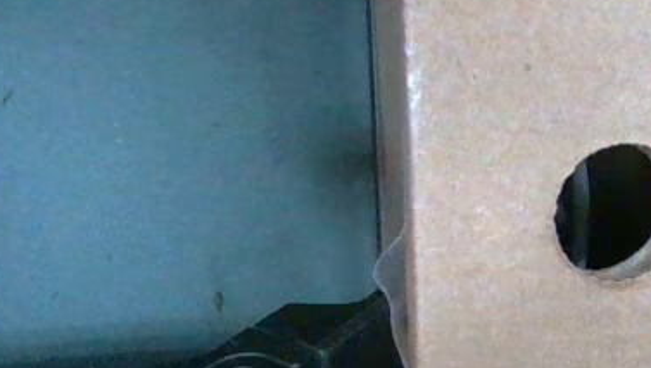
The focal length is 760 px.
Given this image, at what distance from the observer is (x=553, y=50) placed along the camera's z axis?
0.104 m

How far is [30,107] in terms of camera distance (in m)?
0.259

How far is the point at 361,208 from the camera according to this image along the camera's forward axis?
269 millimetres

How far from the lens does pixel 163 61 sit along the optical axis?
25.8 cm

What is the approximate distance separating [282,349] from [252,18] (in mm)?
159

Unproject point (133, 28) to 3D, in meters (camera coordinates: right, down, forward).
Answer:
(-0.057, -0.047, 0.256)

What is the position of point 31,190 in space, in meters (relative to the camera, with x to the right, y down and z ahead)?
(-0.090, 0.003, 0.263)

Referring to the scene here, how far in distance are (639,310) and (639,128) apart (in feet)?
0.091

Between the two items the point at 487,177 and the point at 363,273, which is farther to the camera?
the point at 363,273

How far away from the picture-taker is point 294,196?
0.267m

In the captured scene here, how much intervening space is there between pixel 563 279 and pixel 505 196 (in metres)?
0.016

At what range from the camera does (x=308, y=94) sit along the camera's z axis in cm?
26.2

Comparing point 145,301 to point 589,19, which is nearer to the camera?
point 589,19

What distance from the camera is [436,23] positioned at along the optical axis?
10.4 cm

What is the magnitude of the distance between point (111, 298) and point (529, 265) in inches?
7.56

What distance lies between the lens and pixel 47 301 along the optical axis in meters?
0.270

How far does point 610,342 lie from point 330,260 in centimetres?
16.8

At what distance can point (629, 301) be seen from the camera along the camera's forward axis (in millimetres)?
108

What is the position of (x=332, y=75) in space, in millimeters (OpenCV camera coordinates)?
(4, -36, 261)

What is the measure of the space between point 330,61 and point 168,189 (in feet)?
0.223

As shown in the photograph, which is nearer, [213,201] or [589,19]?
[589,19]
